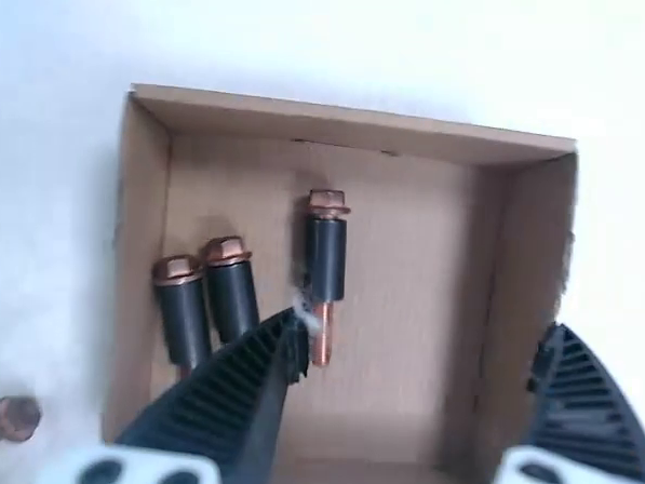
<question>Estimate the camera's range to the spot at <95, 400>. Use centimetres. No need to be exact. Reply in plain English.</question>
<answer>The spot at <95, 400> has a depth from the camera of 21 cm.</answer>
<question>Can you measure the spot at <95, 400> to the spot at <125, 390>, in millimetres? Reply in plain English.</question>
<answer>The spot at <95, 400> and the spot at <125, 390> sit about 39 mm from each other.</answer>
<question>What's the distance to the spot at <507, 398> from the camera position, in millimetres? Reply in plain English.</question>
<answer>The spot at <507, 398> appears at a camera distance of 199 mm.</answer>
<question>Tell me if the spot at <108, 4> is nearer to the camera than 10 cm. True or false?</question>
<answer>False</answer>
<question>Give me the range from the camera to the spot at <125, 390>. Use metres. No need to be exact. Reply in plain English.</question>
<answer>From where the picture was taken, the spot at <125, 390> is about 0.18 m away.</answer>
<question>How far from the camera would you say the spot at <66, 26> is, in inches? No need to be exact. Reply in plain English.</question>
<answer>The spot at <66, 26> appears at a camera distance of 8 in.</answer>
